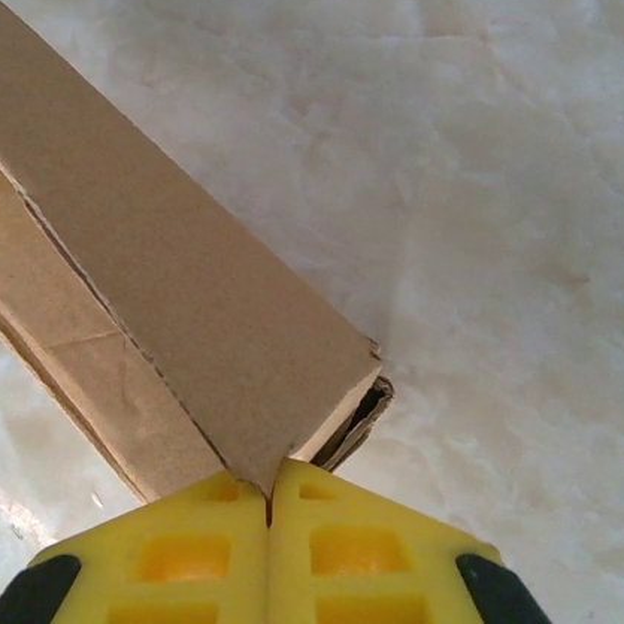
Query: From the wrist camera, does the brown cardboard box @ (190, 354) show up left or right of the gripper? Tell me briefly.
Result: Hmm, left.
Query: How far does the brown cardboard box @ (190, 354) lie from the point of view of this shot? Answer in inches. No need to be exact. Tell me briefly.
Result: Roughly 3 inches.
Query: Determine the vertical component, in the gripper camera image, of the brown cardboard box @ (190, 354)'s offset from the gripper's pointing line. Answer in inches. No need to be exact. Answer in a sentence.
Result: It's 1 inch up.
